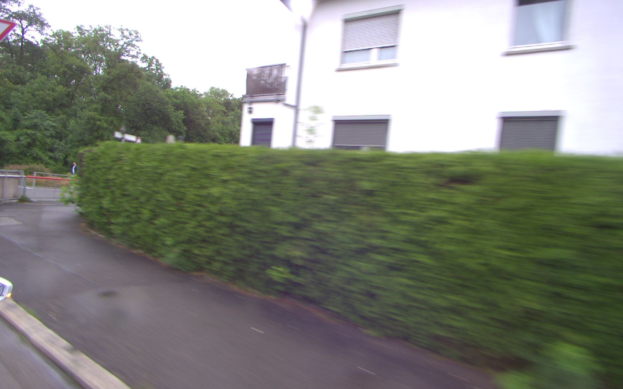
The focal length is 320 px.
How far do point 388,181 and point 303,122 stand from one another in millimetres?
1432

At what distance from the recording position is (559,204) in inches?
101

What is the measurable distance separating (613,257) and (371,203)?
1.96 meters

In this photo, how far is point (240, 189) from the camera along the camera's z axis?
429 cm

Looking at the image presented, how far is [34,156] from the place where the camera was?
25919 mm

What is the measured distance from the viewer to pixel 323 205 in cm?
366

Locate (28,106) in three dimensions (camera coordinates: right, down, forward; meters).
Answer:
(-27.62, -9.10, 31.11)

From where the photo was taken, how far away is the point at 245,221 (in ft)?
14.1

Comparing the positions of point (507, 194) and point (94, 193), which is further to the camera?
point (94, 193)

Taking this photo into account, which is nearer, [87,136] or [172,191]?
[172,191]

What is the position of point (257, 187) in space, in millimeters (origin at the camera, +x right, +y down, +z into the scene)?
(-723, -202, 4163)

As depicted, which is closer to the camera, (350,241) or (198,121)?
(350,241)

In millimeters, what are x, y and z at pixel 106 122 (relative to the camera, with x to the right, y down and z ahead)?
(-18806, -7089, 29234)

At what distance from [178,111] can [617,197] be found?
45912mm

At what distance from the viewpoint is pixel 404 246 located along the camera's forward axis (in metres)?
3.15

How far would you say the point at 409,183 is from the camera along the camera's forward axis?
3202 mm

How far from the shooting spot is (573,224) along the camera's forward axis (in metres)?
2.52

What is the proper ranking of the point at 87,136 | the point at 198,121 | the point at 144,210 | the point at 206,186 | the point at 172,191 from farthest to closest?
the point at 198,121 > the point at 87,136 > the point at 144,210 > the point at 172,191 > the point at 206,186

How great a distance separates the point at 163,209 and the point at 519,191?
4905 mm

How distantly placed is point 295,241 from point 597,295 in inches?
111

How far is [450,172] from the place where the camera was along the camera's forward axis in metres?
3.09

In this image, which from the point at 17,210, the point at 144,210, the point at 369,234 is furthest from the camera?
the point at 17,210

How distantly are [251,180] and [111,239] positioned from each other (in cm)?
417
